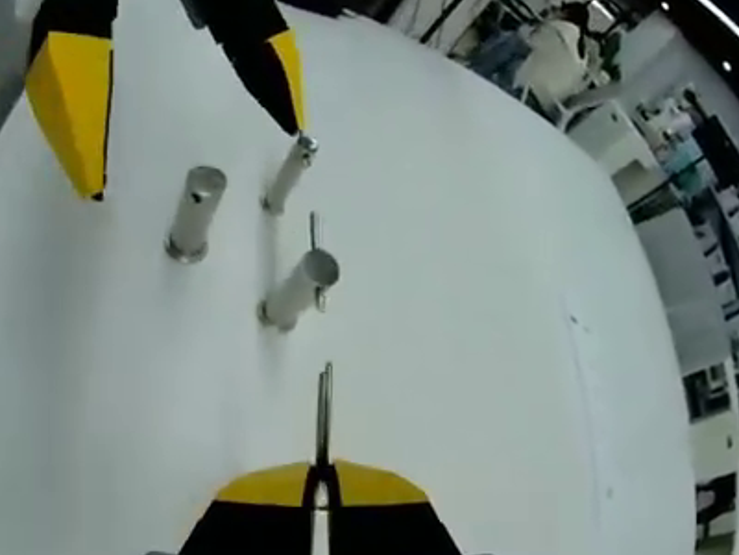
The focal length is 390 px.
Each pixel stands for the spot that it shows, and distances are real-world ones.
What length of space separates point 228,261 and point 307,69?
0.254 m

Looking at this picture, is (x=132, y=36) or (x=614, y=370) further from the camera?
(x=614, y=370)

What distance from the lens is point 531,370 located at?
345 millimetres

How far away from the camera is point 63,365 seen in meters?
0.150

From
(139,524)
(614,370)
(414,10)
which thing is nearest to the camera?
(139,524)

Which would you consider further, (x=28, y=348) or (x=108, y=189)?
(x=108, y=189)

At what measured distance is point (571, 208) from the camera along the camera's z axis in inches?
23.63

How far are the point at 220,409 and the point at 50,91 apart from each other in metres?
0.170

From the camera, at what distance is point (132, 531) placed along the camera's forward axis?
134 millimetres

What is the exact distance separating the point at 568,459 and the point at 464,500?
158 millimetres

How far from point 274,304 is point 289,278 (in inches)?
0.96

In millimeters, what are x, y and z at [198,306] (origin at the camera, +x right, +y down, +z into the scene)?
(-96, 16, 206)

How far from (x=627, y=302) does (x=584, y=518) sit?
0.417m

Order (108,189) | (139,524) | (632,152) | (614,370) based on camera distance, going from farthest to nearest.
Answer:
1. (632,152)
2. (614,370)
3. (108,189)
4. (139,524)

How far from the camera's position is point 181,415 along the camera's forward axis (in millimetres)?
176

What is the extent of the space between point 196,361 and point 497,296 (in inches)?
10.83

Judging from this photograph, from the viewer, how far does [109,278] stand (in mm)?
183

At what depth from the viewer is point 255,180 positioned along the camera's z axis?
0.267m

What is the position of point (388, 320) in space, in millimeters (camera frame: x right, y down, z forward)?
(14, 30, 277)

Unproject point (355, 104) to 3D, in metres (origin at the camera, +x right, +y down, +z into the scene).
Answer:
(-0.010, -0.180, 0.381)

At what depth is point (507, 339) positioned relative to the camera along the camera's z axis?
0.343 metres

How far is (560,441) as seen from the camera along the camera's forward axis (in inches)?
13.09

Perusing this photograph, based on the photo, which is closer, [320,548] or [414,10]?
[320,548]
